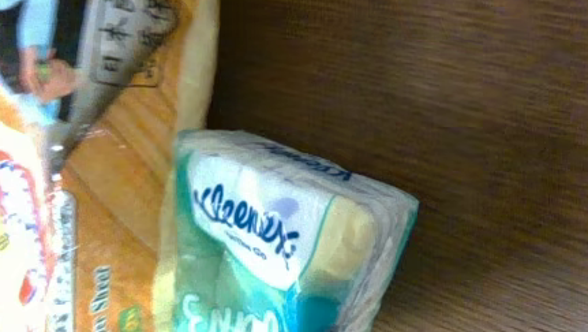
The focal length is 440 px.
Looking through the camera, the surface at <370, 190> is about 0.092 metres away.
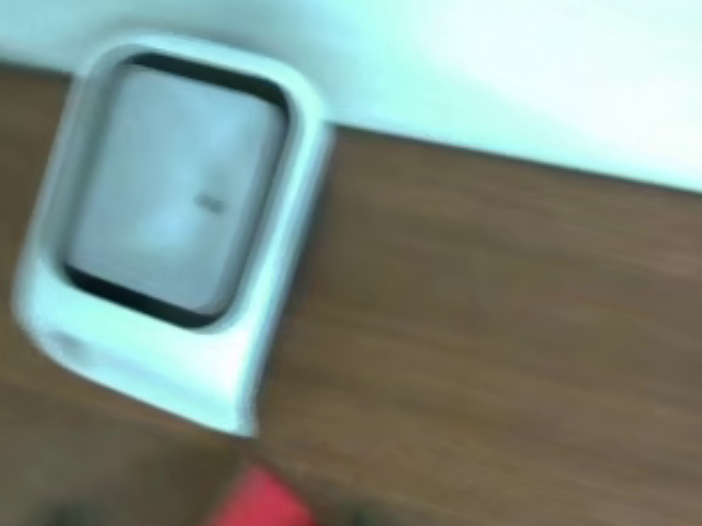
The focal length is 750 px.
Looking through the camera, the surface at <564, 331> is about 0.313 metres away.
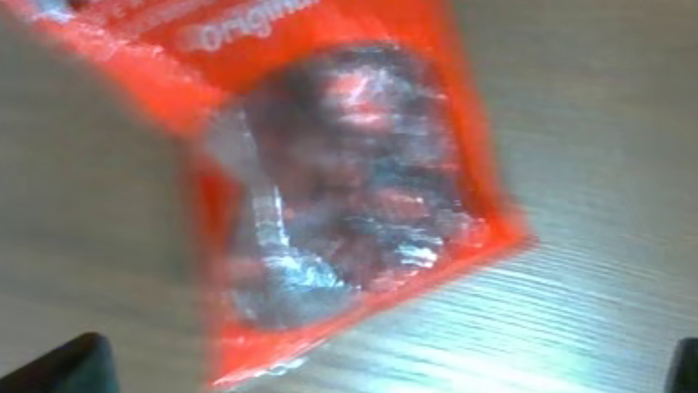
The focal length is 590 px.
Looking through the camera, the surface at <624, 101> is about 0.199 metres away.
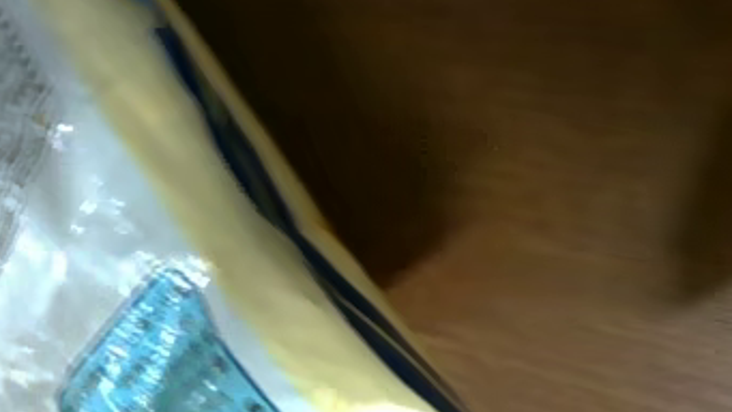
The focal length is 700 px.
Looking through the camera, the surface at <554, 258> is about 0.123 metres away.
